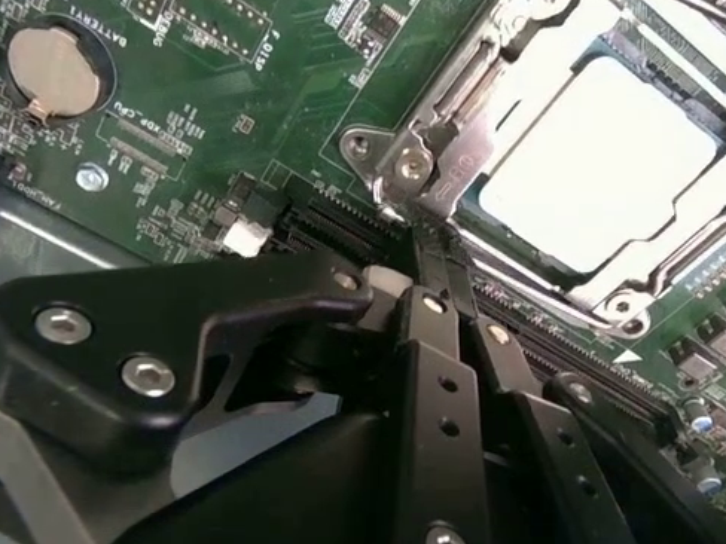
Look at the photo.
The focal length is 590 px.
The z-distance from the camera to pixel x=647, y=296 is 15.5 centimetres.
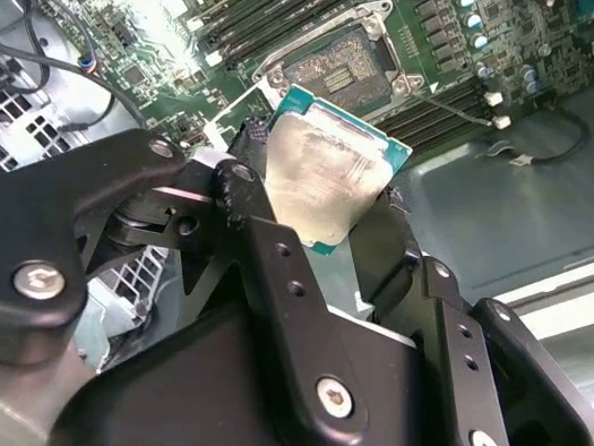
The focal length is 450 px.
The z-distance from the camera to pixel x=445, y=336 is 8.9 centimetres.
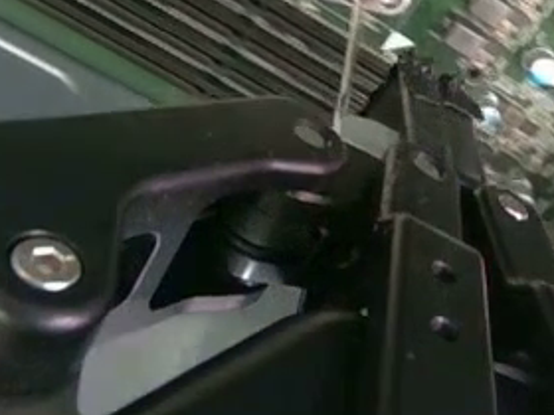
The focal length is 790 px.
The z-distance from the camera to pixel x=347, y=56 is 21.0 centimetres.
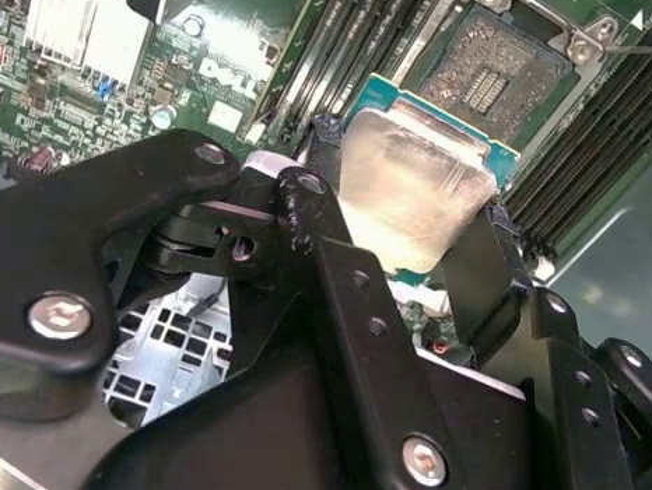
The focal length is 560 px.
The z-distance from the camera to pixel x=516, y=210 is 27.0 centimetres.
